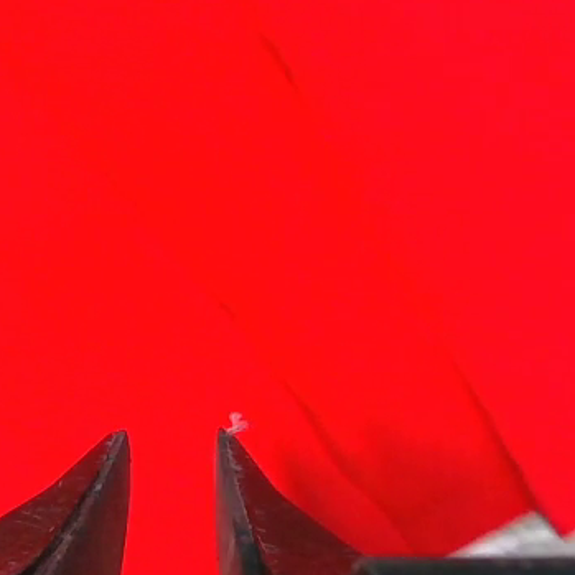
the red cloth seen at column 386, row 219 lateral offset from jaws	right: 6.2cm
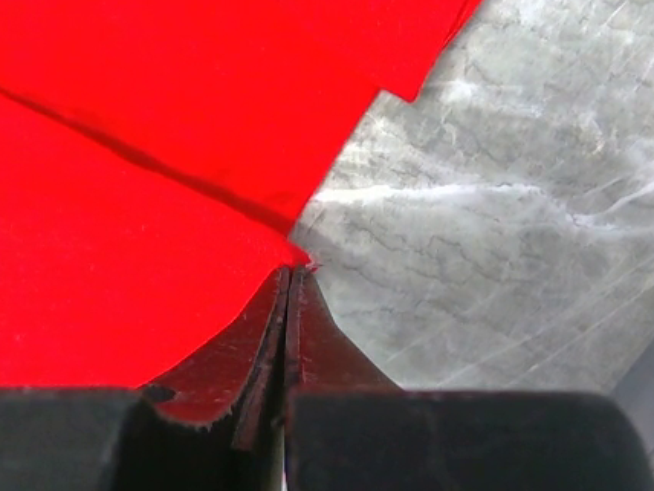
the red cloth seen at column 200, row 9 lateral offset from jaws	left: 2.3cm
